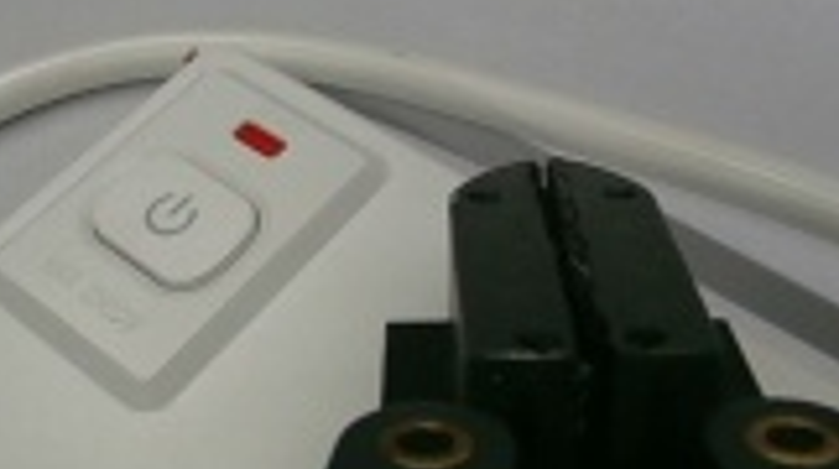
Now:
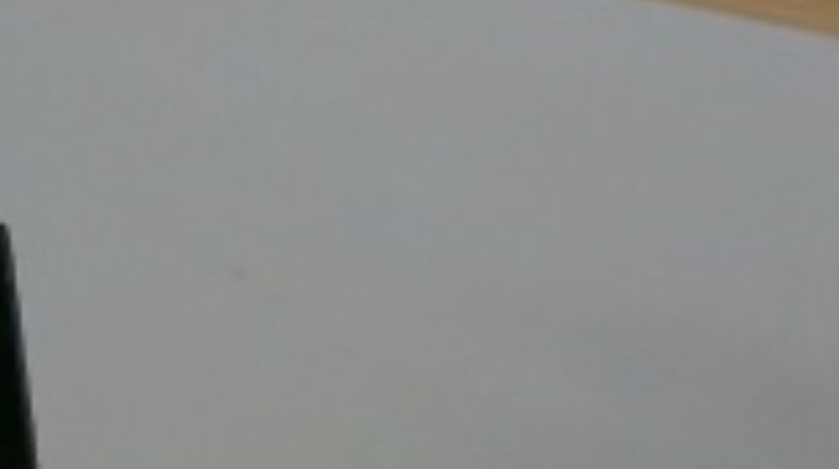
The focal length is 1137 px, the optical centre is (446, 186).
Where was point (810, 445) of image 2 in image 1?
out of view
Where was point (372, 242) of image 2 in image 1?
out of view
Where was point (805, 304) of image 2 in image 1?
out of view
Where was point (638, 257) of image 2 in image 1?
out of view
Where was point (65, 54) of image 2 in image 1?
out of view
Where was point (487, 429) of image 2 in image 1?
out of view
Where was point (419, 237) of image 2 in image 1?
out of view
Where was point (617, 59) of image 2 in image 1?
out of view
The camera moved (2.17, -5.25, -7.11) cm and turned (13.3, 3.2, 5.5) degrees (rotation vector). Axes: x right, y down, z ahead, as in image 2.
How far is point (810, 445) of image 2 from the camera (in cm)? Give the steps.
Same point in image 1: out of view, so can't triangulate
Estimated depth ≈ 24.7 cm
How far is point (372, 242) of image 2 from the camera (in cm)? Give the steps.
Same point in image 1: out of view, so can't triangulate
Estimated depth ≈ 31.2 cm
